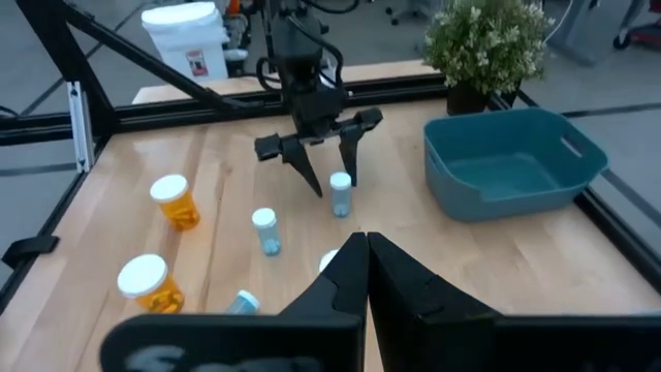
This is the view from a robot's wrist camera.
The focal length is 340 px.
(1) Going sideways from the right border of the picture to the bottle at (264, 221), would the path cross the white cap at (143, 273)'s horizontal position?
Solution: no
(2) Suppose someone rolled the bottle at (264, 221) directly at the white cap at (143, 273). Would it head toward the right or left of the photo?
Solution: left
